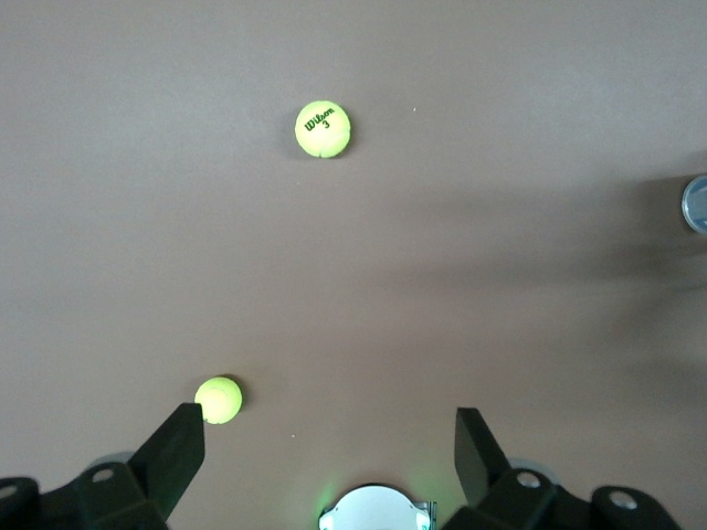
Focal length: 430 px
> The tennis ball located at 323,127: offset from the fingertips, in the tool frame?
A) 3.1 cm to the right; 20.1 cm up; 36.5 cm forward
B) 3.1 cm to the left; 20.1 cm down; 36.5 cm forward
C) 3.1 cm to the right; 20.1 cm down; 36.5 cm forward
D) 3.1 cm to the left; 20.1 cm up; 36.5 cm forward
D)
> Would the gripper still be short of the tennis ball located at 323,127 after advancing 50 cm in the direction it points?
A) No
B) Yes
A)
